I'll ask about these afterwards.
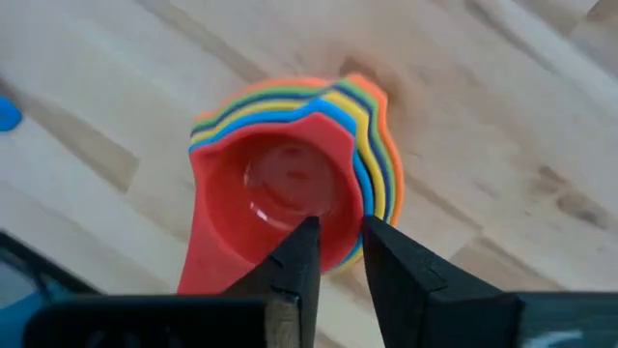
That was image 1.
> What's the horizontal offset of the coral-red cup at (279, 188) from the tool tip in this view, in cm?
2.5cm to the left
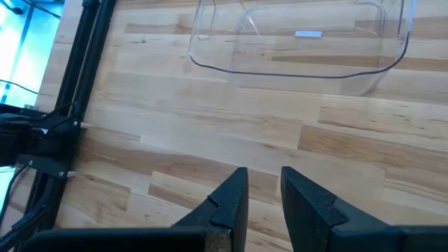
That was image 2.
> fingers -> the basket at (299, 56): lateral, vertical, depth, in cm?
7.6cm to the right, 3.8cm up, 30.5cm forward
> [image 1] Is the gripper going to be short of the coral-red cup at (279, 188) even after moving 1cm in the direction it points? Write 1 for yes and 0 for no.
1
